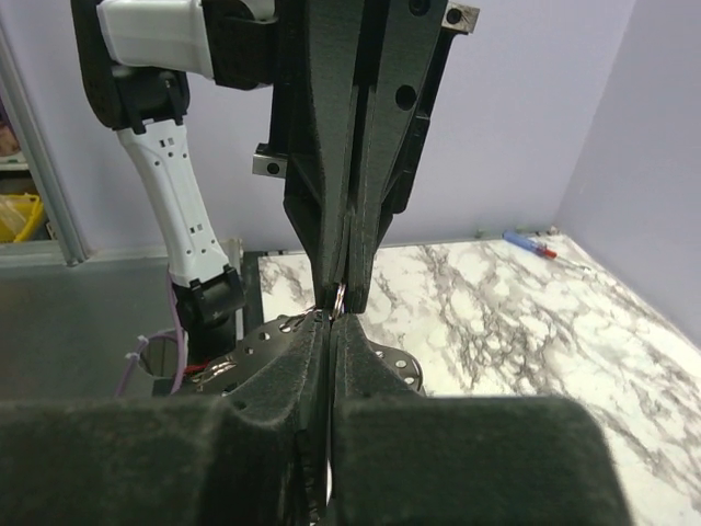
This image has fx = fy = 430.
[request] How far back from the lens is the spot at pixel column 336, row 121?
[reply] 15.3 centimetres
[request] How far back from the lens is the spot at pixel column 504, row 331?
[reply] 71.8 centimetres
[request] How far back from the lens is the spot at pixel column 69, row 32?
[reply] 60.9 centimetres
